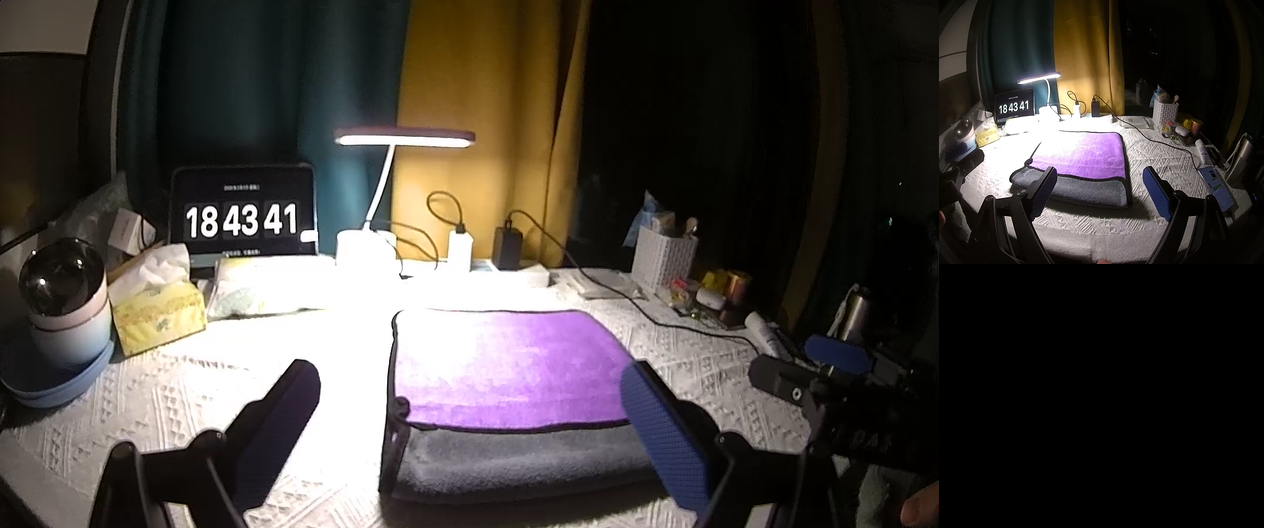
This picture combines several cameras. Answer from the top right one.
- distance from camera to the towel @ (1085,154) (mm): 381
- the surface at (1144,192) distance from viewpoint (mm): 256
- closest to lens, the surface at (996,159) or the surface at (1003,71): surface at (996,159)
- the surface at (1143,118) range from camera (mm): 573
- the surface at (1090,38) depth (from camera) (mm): 422
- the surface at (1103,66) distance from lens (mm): 497
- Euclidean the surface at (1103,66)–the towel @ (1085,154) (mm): 382
